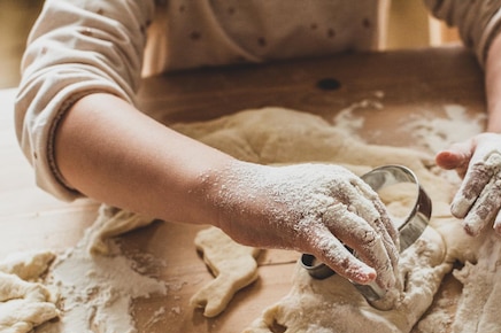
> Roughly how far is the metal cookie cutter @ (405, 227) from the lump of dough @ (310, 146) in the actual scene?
~14 cm.
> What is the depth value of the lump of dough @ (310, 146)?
~88 cm.
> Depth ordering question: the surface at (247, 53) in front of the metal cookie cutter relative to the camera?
No.
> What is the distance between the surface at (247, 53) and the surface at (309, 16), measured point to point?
~7 cm.
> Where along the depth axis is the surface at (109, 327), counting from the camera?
~78 cm.
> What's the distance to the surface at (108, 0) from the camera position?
~87 cm.
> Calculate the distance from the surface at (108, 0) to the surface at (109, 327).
~27 cm.
